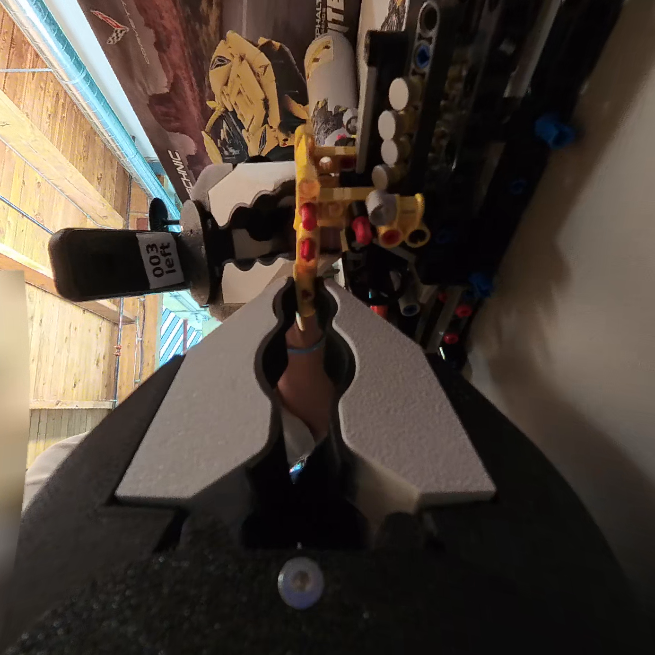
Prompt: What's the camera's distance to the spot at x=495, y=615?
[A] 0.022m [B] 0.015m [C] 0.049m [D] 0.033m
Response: C

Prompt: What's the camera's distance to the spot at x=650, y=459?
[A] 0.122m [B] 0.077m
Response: B

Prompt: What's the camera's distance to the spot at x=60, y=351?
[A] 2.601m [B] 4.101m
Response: B

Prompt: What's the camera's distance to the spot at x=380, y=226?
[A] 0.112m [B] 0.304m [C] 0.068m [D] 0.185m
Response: A

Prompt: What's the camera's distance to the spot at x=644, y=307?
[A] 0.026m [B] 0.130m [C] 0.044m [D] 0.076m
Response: D

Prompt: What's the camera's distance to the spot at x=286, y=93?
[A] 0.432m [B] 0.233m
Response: A

